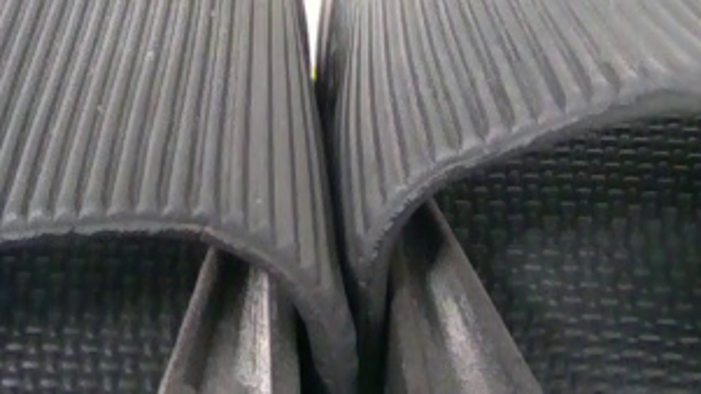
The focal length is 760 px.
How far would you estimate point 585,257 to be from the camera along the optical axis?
0.117 metres

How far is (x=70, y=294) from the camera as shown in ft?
0.330

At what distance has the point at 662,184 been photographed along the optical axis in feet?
0.419

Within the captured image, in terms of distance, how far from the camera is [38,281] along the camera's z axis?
3.94 inches
